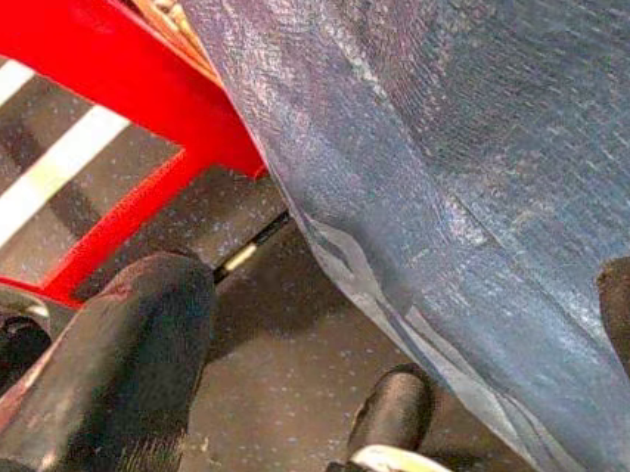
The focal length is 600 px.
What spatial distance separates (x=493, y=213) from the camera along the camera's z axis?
149mm

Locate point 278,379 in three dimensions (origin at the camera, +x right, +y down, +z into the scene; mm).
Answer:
(-42, 162, 675)

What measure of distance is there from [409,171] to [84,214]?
0.679 metres

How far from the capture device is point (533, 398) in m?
0.219

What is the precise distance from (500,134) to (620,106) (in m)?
0.032

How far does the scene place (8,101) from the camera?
87.1cm

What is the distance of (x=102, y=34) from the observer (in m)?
0.403

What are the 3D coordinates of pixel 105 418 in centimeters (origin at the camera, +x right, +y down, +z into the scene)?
(-2.2, 1.9, 6.2)

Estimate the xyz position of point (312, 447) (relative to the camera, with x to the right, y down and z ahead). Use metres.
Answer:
(-0.003, 0.231, 0.650)

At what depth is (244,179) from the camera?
0.720m

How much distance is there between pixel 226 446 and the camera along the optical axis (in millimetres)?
686

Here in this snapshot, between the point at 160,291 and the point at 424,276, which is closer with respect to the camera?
the point at 160,291

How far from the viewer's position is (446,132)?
141 millimetres

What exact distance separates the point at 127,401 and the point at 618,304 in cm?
7.3

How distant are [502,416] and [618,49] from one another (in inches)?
9.07

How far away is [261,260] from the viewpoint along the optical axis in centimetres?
70.3

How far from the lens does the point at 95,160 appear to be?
0.792m

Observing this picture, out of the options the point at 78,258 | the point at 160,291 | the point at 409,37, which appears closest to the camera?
the point at 160,291

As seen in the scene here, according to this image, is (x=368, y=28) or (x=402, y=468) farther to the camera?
(x=402, y=468)

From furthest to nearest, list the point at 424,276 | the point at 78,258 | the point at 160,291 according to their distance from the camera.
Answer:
the point at 78,258
the point at 424,276
the point at 160,291

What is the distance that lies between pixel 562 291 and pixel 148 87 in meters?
0.401

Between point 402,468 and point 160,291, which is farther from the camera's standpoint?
point 402,468

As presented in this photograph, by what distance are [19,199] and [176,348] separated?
2.808 ft
